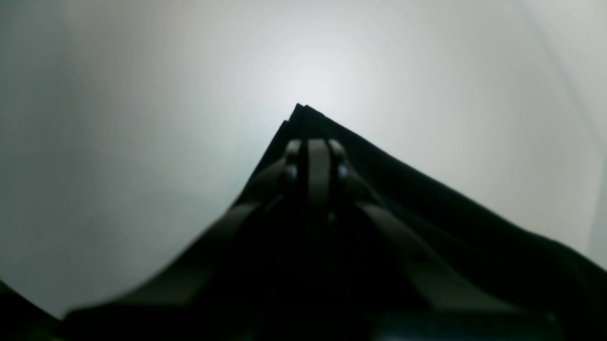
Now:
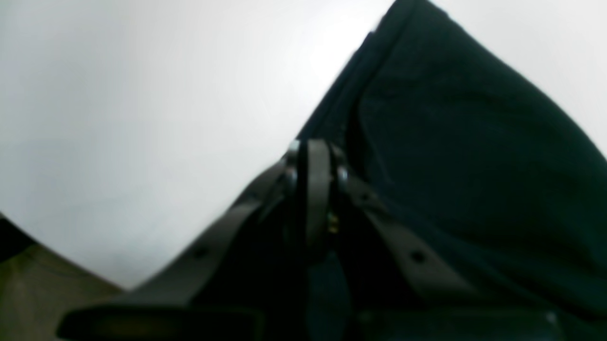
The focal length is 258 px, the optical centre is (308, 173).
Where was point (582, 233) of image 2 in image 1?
[471, 234]
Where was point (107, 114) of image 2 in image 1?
[80, 195]
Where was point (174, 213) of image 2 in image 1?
[136, 264]
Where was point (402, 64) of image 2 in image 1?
[303, 127]
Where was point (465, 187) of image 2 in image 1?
hidden
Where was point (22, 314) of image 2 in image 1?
out of view
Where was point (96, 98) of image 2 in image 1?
[72, 185]
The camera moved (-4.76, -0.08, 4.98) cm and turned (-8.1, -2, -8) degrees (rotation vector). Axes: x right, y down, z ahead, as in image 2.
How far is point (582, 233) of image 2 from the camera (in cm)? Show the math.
Match in image 1: (471, 234)
Lens distortion: too large to triangulate
Depth by eye ~ 17.7 cm
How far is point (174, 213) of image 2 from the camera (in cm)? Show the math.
Match in image 1: (136, 264)
Lens distortion: small
Corrected for the turn = (136, 264) rotated by (8.1, 2, 8) degrees = (146, 201)
Disparity in x = 146 - 174 = -28 px
Pixels from centre = 146 - 308 = -162 px
Depth = (focal length * move right - pixels from centre * move ahead) / disparity = (258 * (-4.76) - (-162) * 4.98) / (-28) = (-1228.08 - (-806.76)) / (-28) = -421.32 / (-28) = 15.0 cm
